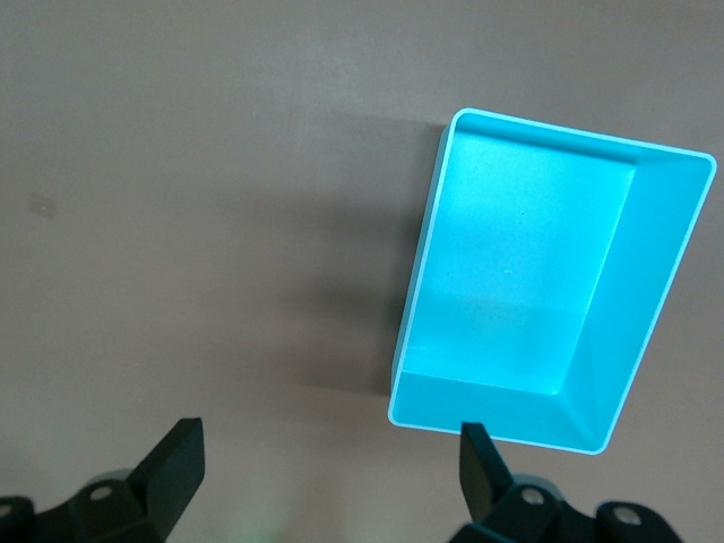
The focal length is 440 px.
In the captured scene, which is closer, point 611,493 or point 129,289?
point 129,289

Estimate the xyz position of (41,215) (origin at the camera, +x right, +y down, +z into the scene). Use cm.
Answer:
(-37.2, -6.6, 49.8)

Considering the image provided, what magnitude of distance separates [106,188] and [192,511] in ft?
1.50

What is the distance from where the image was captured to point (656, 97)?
0.46 meters

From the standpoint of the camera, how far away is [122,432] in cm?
58.1

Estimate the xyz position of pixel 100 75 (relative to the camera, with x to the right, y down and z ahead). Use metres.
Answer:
(-0.279, -0.209, 0.457)

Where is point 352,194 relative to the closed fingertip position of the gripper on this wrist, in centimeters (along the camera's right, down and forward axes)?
(-0.3, -14.9, 32.8)

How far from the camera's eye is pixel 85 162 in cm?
48.2

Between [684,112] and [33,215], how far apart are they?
2.409 feet

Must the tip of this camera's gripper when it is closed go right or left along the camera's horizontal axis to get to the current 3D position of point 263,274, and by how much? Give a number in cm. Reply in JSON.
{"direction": "left", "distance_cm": 11.0}

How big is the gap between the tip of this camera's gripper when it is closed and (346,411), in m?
0.42

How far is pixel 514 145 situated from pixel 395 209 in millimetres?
147

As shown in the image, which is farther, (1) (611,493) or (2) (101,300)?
(1) (611,493)

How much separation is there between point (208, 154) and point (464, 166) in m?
0.28

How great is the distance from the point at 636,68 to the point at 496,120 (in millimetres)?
192

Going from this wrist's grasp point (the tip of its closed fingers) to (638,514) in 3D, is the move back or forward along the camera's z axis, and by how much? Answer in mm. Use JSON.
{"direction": "back", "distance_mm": 69}

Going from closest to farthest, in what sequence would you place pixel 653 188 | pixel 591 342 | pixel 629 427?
1. pixel 653 188
2. pixel 591 342
3. pixel 629 427

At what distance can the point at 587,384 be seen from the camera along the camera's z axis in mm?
512

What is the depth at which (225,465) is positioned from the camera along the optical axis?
595 mm

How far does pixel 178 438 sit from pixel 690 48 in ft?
1.90

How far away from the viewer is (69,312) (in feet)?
1.75

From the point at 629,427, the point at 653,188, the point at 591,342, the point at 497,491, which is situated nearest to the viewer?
the point at 497,491

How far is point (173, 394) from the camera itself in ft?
1.85

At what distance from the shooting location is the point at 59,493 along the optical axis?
2.000 feet

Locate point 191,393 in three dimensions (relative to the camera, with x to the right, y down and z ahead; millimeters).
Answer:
(-224, 155, 563)

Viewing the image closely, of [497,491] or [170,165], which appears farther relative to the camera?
[170,165]

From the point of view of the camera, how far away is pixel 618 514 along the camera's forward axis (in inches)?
3.80
